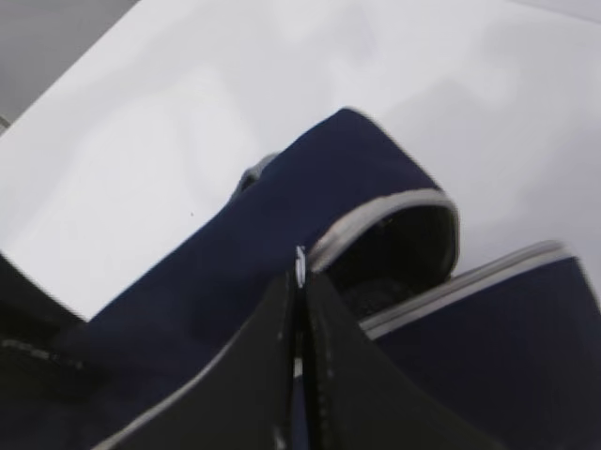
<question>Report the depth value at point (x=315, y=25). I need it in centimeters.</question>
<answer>51.5 centimeters</answer>
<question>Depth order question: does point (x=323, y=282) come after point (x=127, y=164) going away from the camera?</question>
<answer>no</answer>
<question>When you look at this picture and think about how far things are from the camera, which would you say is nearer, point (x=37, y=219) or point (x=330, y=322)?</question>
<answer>point (x=330, y=322)</answer>
